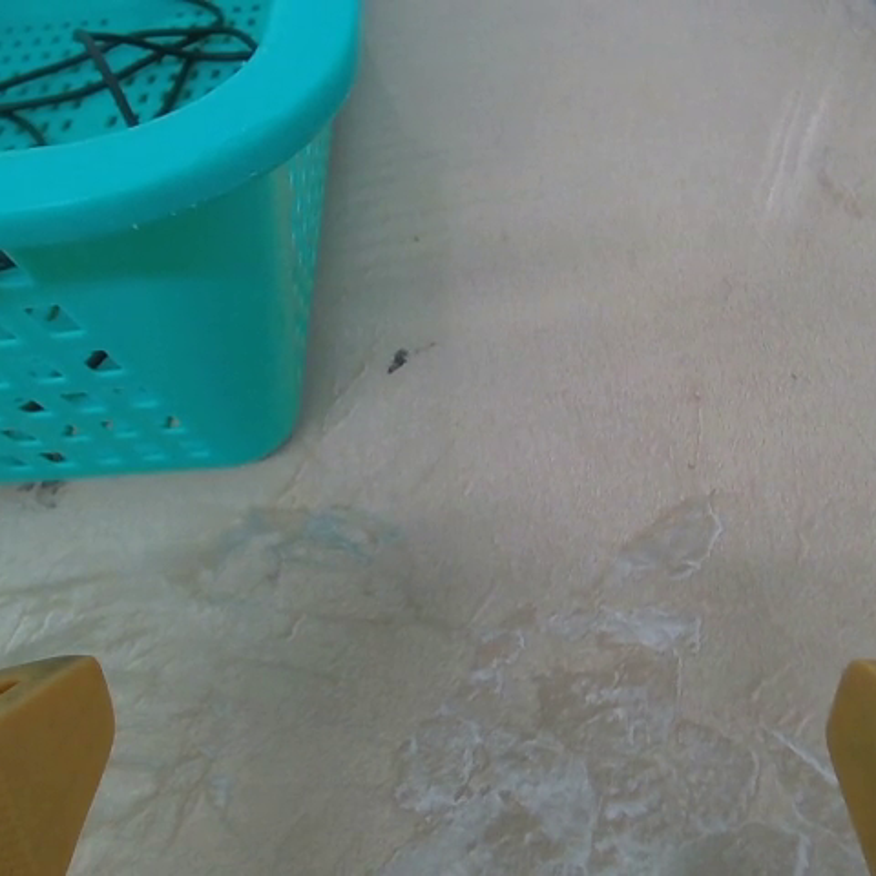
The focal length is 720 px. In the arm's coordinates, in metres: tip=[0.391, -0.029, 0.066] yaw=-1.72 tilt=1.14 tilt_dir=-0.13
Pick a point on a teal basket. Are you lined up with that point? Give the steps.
Teal basket: at (95, 292)
Where the gripper would land if it went straight down: (482, 786)
Error right in the picture ≈ -0.055 m
Error up in the picture ≈ 0.051 m
Picture right, in the arm's axes = (cos(yaw), sin(yaw)) = (cos(-1.72), sin(-1.72)) = (-0.149, -0.989)
Picture up, in the arm's axes = (-sin(yaw), cos(yaw)) = (0.989, -0.149)
Move = error right × picture right + error up × picture up = -0.055 × (-0.149, -0.989) + 0.051 × (0.989, -0.149) = (0.059, 0.047) m
New position = tip + move = (0.391, -0.029) + (0.059, 0.047) = (0.450, 0.018) m
Length of the move = √(0.059² + 0.047²) = 0.075 m
Lined up (within 0.02 m)? 0.075 ≥ 0.02, so no
